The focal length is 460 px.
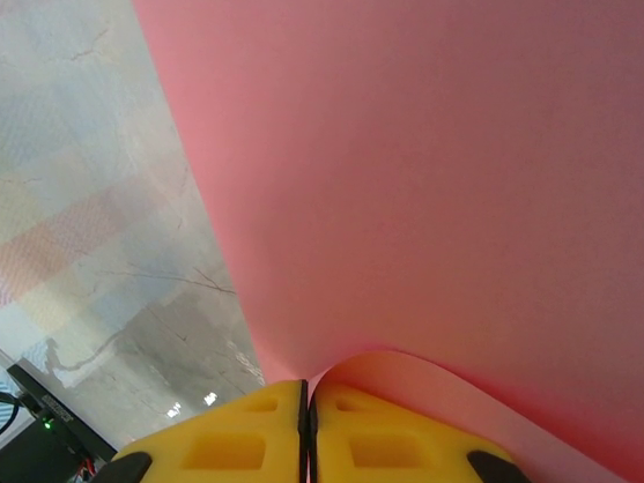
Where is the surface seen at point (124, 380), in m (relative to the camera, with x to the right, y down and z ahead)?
(-0.091, 0.064, 0.205)

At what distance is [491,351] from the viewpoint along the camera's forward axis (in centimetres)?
6.3

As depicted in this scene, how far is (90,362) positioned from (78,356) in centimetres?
1.8

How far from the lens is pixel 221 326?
0.364 feet

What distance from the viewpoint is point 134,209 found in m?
0.103

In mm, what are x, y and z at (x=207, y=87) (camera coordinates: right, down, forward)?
(-17, -23, 67)

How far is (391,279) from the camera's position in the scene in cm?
6.7

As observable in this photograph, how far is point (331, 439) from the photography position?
0.221ft

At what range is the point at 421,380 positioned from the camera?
7.2 centimetres

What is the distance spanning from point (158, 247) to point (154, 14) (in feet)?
0.187

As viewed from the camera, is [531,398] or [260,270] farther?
[260,270]

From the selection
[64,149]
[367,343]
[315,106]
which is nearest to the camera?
[315,106]

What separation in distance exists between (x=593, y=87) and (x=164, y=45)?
5.7 centimetres

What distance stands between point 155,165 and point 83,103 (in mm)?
21

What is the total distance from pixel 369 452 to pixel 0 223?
0.184m

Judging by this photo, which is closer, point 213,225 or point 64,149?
point 213,225

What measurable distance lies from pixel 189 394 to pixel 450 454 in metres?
0.117

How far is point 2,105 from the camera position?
0.114m

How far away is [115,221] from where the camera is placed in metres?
0.113

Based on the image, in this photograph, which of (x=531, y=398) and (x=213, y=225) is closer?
(x=531, y=398)

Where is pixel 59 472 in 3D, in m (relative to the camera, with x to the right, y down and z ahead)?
(-0.225, 0.198, 0.380)

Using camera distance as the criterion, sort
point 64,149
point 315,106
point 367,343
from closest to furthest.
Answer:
point 315,106
point 367,343
point 64,149

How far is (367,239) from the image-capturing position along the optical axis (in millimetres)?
65
